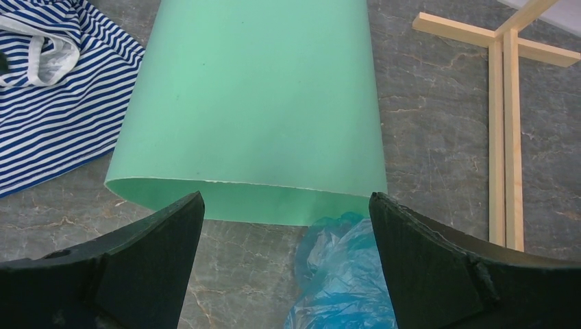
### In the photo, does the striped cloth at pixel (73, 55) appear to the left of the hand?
Yes.

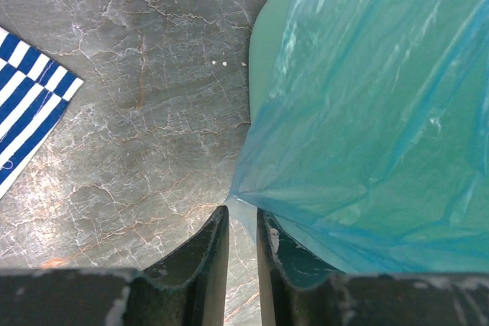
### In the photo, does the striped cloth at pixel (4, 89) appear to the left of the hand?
Yes.

